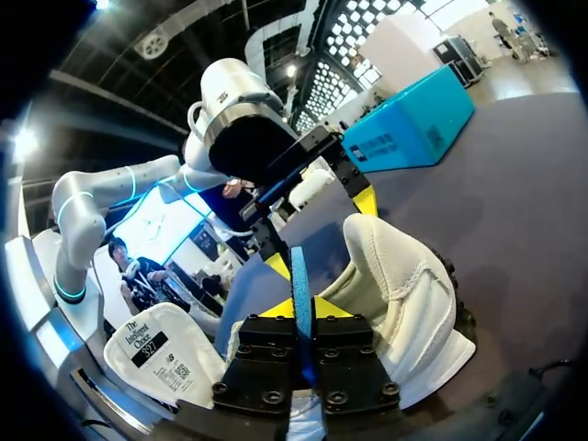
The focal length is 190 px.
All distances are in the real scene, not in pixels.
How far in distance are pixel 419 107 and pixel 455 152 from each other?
0.356 feet

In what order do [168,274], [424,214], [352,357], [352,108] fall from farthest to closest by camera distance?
[352,108] → [168,274] → [424,214] → [352,357]

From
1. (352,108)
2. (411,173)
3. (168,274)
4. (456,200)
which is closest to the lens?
(456,200)

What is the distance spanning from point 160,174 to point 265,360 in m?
0.651

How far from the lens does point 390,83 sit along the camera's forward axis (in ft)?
14.267

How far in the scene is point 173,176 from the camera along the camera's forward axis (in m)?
0.491

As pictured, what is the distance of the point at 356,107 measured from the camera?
6.062m

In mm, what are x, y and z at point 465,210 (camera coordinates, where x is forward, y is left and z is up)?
(176, -191, 18)

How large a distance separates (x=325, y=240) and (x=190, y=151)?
33.2 cm

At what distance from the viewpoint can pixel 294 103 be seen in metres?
6.975

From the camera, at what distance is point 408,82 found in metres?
3.748

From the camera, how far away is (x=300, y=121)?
7234 mm

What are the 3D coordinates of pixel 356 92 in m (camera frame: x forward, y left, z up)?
(5.896, -1.849, 5.060)

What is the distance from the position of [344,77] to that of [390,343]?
808.8 centimetres

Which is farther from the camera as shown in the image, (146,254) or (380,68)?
(380,68)

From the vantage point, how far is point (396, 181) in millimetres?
378

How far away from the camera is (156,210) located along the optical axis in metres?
1.452

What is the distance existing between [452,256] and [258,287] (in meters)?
0.462

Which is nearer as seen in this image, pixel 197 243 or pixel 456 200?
pixel 456 200

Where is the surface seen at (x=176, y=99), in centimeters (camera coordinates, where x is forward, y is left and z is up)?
(372.3, 375.2, 363.7)

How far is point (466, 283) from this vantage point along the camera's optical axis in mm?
122
